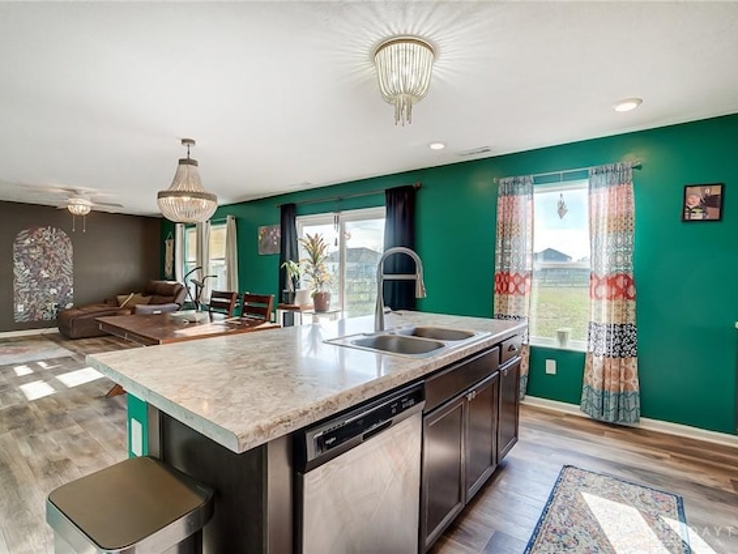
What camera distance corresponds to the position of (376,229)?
472cm

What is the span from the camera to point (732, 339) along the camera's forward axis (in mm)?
2598

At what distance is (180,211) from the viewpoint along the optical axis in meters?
3.17

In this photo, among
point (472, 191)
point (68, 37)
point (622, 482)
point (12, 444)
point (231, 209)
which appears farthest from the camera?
point (231, 209)

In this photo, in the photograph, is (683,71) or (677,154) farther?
(677,154)

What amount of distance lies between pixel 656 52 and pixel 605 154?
1.32 m

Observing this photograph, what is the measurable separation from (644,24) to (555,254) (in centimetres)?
207

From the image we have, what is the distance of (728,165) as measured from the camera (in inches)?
103

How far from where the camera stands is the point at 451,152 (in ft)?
11.6

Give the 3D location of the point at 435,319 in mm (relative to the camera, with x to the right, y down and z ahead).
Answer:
(469, 298, 2520)

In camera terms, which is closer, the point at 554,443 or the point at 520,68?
the point at 520,68

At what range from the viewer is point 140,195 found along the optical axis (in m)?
5.79

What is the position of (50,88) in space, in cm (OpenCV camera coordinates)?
(-202, -120, 230)

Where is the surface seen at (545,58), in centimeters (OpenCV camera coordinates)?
(94, -116, 191)

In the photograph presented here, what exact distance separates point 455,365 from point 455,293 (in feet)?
7.67

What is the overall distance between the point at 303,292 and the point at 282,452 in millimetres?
4119

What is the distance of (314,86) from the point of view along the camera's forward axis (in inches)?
89.3

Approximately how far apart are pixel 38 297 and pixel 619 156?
912 centimetres

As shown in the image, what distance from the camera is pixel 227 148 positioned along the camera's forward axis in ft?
11.4

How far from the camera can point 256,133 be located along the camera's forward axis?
122 inches

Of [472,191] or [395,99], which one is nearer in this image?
[395,99]

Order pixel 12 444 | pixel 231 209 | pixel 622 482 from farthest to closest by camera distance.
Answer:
1. pixel 231 209
2. pixel 12 444
3. pixel 622 482

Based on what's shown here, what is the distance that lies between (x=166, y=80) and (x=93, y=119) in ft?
3.61
